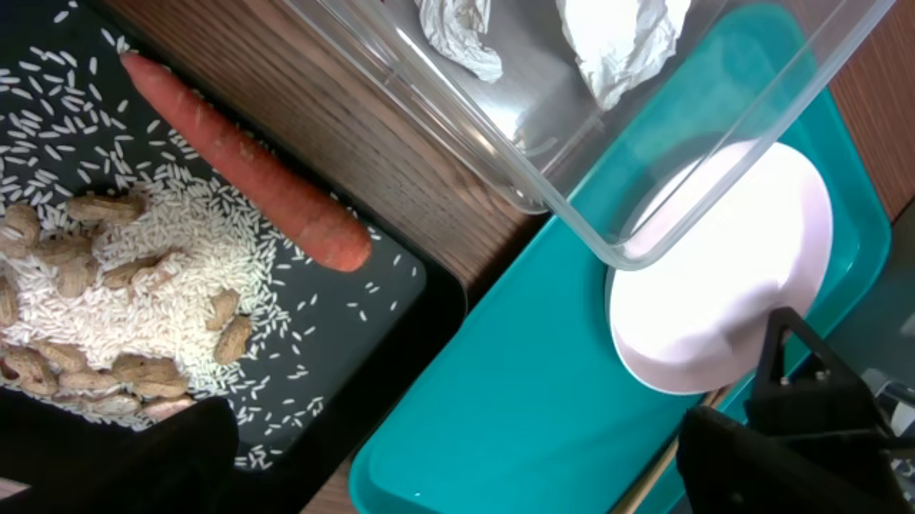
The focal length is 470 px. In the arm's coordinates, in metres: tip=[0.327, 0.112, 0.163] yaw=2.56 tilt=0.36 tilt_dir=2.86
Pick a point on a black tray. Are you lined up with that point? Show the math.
Black tray: at (59, 441)
Where the gripper would land: (356, 231)
Offset right in the image: about -0.149 m
Offset up in the image: about -0.101 m
Image right, in the arm's axes = (cos(yaw), sin(yaw)) = (cos(2.56), sin(2.56)) = (-0.836, 0.549)
Image up, in the arm's axes = (-sin(yaw), cos(yaw)) = (-0.549, -0.836)
Move = offset right * image right + offset up * image up = -0.149 * (-0.836, 0.549) + (-0.101) * (-0.549, -0.836) = (0.180, 0.003) m
Target = tip + move = (0.327, 0.112) + (0.180, 0.003) = (0.507, 0.115) m
Length of the move = sqrt(0.180^2 + 0.003^2) = 0.180 m
Lined up (within 0.02 m)? 0.180 >= 0.02, so no
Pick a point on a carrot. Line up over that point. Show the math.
Carrot: at (296, 206)
Where the gripper would land: (356, 231)
Offset right in the image: about -0.025 m
Offset up in the image: about 0.013 m
Image right, in the arm's axes = (cos(yaw), sin(yaw)) = (cos(2.56), sin(2.56)) = (-0.836, 0.549)
Image up, in the arm's axes = (-sin(yaw), cos(yaw)) = (-0.549, -0.836)
Move = offset right * image right + offset up * image up = -0.025 * (-0.836, 0.549) + 0.013 * (-0.549, -0.836) = (0.014, -0.025) m
Target = tip + move = (0.327, 0.112) + (0.014, -0.025) = (0.341, 0.087) m
Length of the move = sqrt(0.014^2 + (-0.025)^2) = 0.029 m
Lined up before the move (within 0.02 m)? 0.029 >= 0.02, so no
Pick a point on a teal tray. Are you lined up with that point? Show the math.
Teal tray: at (525, 430)
Where the gripper would land: (356, 231)
Offset right in the image: about 0.115 m
Offset up in the image: about -0.171 m
Image right, in the arm's axes = (cos(yaw), sin(yaw)) = (cos(2.56), sin(2.56)) = (-0.836, 0.549)
Image up, in the arm's axes = (-sin(yaw), cos(yaw)) = (-0.549, -0.836)
Move = offset right * image right + offset up * image up = 0.115 * (-0.836, 0.549) + (-0.171) * (-0.549, -0.836) = (-0.002, 0.206) m
Target = tip + move = (0.327, 0.112) + (-0.002, 0.206) = (0.325, 0.318) m
Length of the move = sqrt((-0.002)^2 + 0.206^2) = 0.206 m
Lined up (within 0.02 m)? 0.206 >= 0.02, so no
